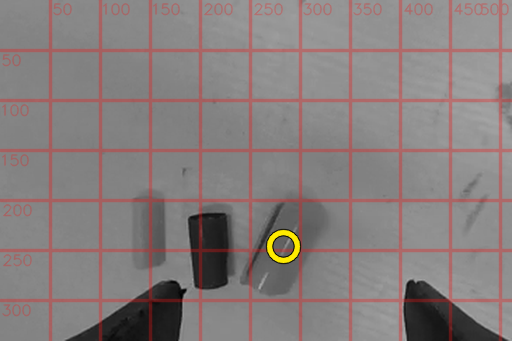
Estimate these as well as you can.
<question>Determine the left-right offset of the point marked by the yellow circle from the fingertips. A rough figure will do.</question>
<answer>Left 1cm</answer>
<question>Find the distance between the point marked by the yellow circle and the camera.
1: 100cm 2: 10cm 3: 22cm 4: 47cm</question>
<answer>3</answer>
